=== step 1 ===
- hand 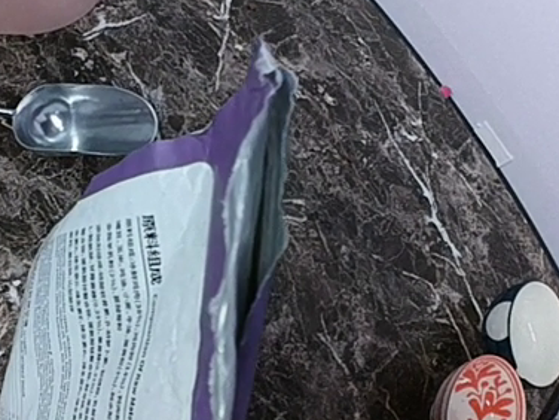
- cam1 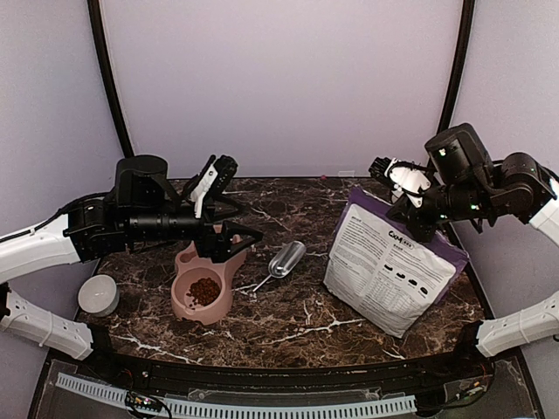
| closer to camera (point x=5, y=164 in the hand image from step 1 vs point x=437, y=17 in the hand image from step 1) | Point x=5, y=164 in the hand image from step 1 |
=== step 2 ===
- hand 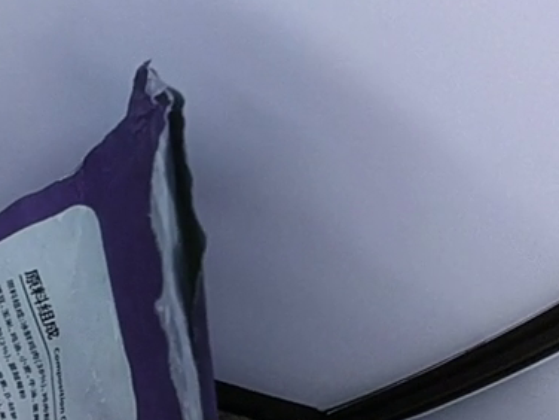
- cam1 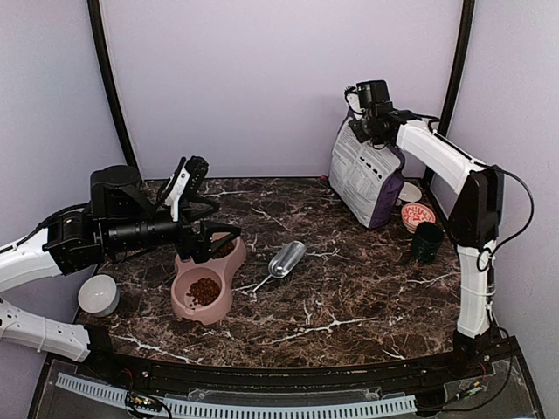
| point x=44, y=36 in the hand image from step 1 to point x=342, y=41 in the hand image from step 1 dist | 330 mm |
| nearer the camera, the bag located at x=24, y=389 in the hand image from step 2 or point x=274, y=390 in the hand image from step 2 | The bag located at x=24, y=389 in the hand image from step 2 |
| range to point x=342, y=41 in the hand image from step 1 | 571 mm |
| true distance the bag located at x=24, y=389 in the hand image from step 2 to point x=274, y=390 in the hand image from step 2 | 407 mm |
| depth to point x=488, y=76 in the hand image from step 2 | 243 mm |
